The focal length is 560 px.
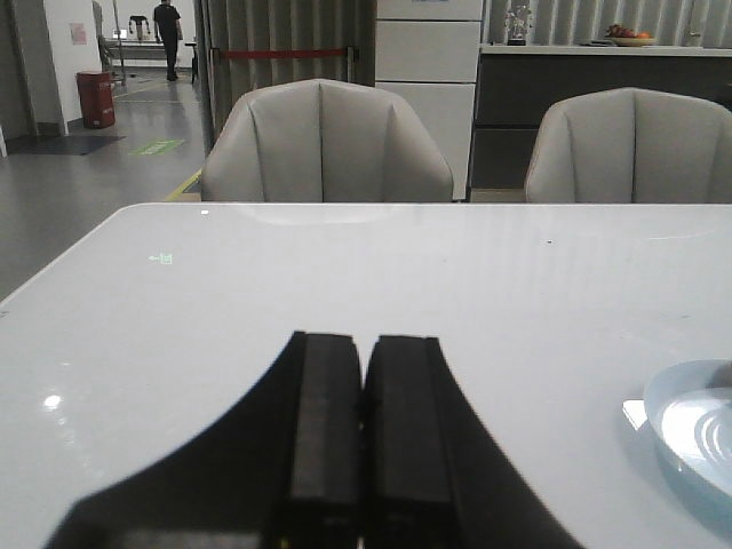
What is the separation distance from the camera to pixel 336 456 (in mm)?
79

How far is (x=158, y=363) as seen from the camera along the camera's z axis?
1.550 feet

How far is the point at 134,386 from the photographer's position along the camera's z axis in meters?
0.443

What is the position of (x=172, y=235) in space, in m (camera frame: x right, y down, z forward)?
(-0.266, -0.019, 0.768)

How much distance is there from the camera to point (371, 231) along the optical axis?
79.2cm

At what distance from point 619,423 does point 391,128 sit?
2.746 ft

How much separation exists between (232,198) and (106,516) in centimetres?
103.1

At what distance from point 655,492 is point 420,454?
33.6 cm

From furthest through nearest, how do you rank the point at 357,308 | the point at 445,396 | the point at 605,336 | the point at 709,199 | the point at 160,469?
the point at 709,199 → the point at 357,308 → the point at 605,336 → the point at 445,396 → the point at 160,469

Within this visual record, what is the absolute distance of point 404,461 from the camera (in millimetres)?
78

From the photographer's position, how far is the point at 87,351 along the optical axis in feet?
1.605

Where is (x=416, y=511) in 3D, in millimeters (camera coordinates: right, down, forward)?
(6, 33, 71)

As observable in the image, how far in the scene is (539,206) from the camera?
0.909 m

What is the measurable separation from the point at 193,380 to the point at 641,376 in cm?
36.2

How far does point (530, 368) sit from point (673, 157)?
800 mm

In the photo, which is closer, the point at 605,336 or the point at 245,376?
the point at 245,376

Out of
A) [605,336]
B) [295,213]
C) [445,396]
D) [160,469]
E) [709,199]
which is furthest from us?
[709,199]

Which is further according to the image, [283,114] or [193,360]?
[283,114]

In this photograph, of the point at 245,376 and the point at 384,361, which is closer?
the point at 384,361

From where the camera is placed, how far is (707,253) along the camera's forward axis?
721mm

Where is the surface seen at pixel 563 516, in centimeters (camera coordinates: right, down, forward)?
(11.3, 15.4, 32.6)

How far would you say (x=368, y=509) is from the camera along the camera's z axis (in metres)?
0.072

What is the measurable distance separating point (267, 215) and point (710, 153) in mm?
825
